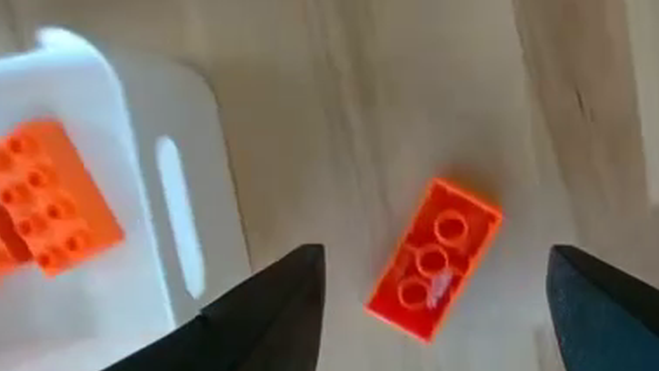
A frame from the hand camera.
Input: Suppose the orange block at [47, 190] gets carried past the orange-red block at [457, 222] to its far side. Would it go left or right across the image?
Output: right
Input: In a frame centered on the orange-red block at [457, 222] with image x pointing right, is the x coordinate of the orange block at [47, 190] negative or positive?
Output: negative
Input: Sweeping your eyes across from the right edge, would the white bin at [47, 328] be seen before or after the midpoint?
Output: after
Input: Would lifting the white bin at [47, 328] straight up in the picture leave it on the right side of the image?
Output: no
